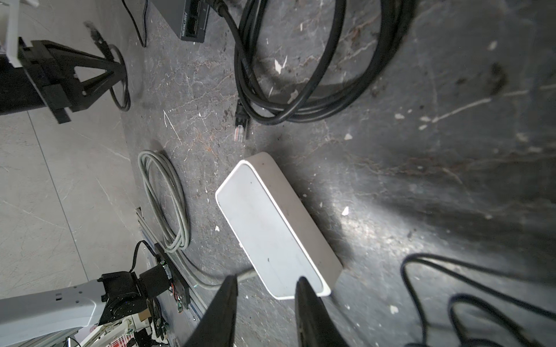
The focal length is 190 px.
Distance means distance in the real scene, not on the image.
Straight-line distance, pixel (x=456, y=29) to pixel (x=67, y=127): 78 cm.
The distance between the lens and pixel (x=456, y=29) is 8 cm.
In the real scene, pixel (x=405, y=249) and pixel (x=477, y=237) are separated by 3 cm, point to point.
